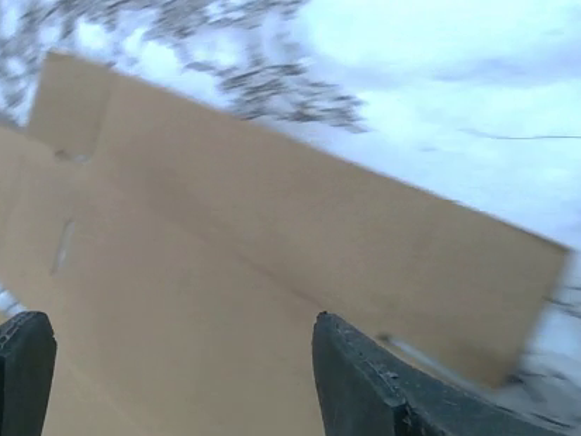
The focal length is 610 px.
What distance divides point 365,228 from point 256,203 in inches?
1.84

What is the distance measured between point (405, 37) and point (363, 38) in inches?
0.61

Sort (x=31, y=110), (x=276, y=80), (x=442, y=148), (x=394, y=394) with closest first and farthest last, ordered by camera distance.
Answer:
1. (x=394, y=394)
2. (x=442, y=148)
3. (x=276, y=80)
4. (x=31, y=110)

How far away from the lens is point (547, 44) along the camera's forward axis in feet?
0.606

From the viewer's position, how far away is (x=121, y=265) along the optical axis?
0.276 metres

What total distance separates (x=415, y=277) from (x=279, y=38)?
105 mm

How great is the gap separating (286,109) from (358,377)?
0.146 m

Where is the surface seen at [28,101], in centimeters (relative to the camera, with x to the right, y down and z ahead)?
(-15.0, -6.7, 33.5)

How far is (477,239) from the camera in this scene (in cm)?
18.9

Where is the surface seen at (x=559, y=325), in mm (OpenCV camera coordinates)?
(72, 29, 175)

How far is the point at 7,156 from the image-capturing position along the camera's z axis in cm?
34.3

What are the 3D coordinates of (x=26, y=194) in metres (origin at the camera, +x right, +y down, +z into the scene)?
(-0.149, -0.013, 0.329)

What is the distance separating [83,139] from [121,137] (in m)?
0.030

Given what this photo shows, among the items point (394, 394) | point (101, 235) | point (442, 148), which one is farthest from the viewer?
point (101, 235)

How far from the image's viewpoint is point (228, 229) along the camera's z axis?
0.795 ft

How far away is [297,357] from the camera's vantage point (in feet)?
0.719

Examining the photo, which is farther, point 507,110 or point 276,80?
point 276,80

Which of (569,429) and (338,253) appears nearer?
(569,429)

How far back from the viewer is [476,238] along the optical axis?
7.45 inches

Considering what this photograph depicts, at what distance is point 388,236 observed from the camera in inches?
8.04

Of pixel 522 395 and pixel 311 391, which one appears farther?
pixel 311 391

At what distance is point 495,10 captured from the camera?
194 millimetres

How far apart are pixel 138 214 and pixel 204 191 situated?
0.041 m
